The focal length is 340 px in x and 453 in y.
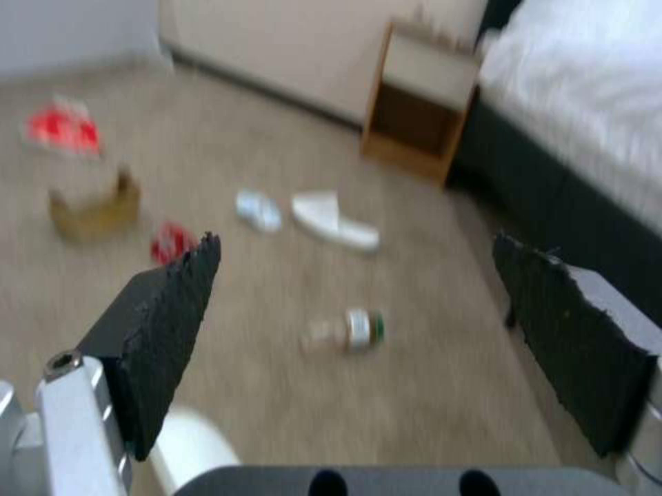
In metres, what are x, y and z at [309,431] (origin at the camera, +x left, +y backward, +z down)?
(0.034, -0.527, 0.215)

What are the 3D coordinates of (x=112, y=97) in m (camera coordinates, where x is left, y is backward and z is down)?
(0.797, -1.222, -0.415)

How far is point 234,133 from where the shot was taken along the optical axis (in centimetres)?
130.6

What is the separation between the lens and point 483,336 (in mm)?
833

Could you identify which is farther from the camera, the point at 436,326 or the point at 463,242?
the point at 463,242

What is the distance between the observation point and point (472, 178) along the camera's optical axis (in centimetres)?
178.5

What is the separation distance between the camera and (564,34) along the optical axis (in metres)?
0.917

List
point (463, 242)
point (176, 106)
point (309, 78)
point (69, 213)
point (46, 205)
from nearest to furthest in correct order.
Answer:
point (69, 213) → point (46, 205) → point (463, 242) → point (176, 106) → point (309, 78)

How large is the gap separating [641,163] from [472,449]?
1.536 ft

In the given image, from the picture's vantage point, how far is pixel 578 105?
2.454 ft

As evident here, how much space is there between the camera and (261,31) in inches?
66.51

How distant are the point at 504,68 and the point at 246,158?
2.988 feet

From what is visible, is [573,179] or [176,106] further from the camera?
[176,106]

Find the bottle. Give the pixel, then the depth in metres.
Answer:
(349, 331), 0.644 metres

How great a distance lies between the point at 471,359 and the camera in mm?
758

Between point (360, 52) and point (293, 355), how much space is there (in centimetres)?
139.4

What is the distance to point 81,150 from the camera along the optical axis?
0.890 m

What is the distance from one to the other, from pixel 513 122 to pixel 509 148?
61mm
